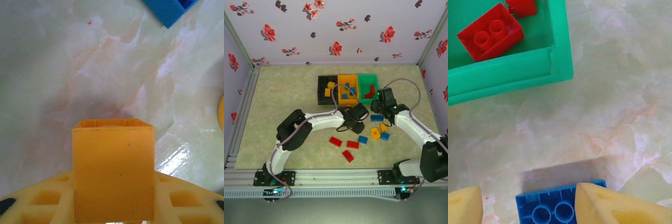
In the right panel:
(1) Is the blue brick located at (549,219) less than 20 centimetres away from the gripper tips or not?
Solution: yes
